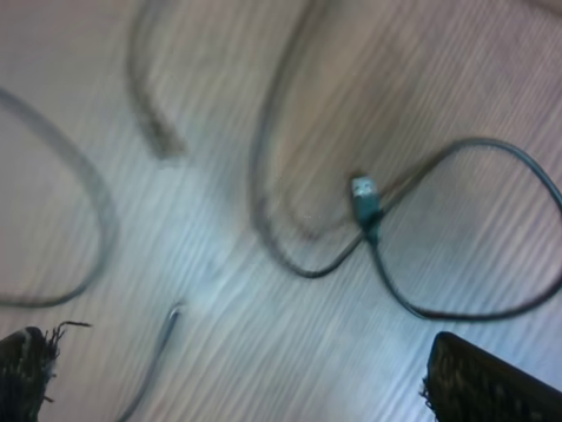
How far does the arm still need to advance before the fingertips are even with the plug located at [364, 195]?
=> Approximately 18.3 centimetres.
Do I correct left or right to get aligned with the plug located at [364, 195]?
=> Right, no doubt.
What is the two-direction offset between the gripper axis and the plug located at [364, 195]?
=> It's 8.5 centimetres to the right and 3.3 centimetres down.
